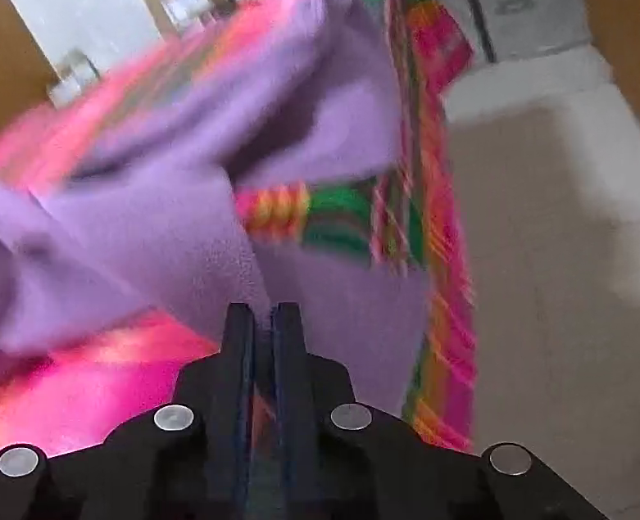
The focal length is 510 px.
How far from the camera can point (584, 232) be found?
102.1cm

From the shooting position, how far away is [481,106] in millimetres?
1492

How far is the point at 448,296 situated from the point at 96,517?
303 mm

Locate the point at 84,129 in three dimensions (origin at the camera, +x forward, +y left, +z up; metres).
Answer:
(0.564, 0.290, 0.156)

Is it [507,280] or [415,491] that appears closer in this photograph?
[415,491]

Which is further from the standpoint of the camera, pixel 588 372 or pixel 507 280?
pixel 507 280

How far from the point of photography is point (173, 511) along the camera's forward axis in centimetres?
7.0

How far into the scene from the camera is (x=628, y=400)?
74.0cm

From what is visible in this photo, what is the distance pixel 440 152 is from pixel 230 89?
0.282 meters

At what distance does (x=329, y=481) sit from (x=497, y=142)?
141.1cm

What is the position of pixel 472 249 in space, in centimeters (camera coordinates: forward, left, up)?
(112.4, -34.8, 1.7)

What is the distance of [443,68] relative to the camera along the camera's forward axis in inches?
26.64

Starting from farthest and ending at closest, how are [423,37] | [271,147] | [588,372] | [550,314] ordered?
[550,314]
[588,372]
[423,37]
[271,147]

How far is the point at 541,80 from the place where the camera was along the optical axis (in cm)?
146.8

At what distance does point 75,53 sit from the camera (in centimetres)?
147.2

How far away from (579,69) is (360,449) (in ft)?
5.623

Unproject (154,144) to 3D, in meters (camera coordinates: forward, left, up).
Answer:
(0.253, 0.087, 0.060)

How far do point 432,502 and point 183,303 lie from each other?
0.109m

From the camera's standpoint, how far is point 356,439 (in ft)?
0.262

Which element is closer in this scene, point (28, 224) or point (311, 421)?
point (311, 421)

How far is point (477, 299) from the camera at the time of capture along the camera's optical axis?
1029mm

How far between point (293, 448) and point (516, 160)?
1333 millimetres

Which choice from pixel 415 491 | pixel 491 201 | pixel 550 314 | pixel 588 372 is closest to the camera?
pixel 415 491
